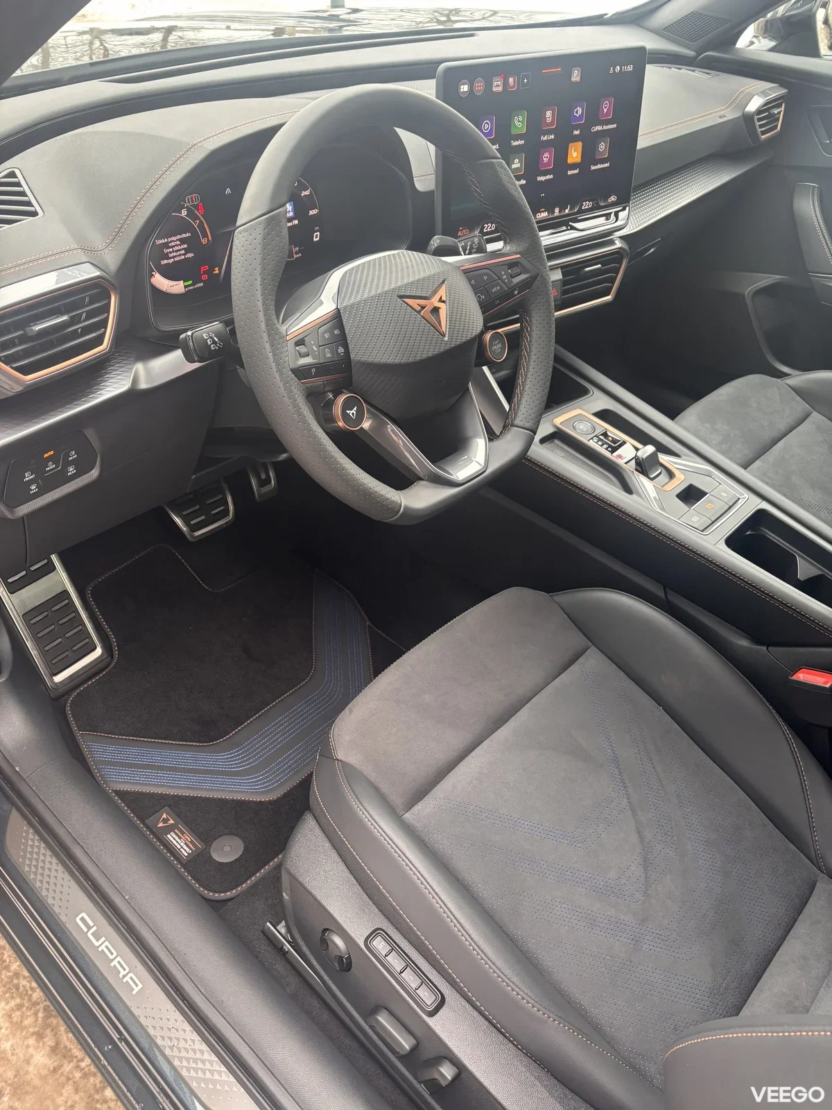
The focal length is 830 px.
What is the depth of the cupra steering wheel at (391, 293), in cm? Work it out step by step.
Endpoints: (391, 86), (391, 522)
Physical size ≈ 39.4 cm
Size in the image = 522 - 86 = 436 px
Distance = focal length × physical size / size in the image = 830 × 39.4 / 436 = 75.0 cm
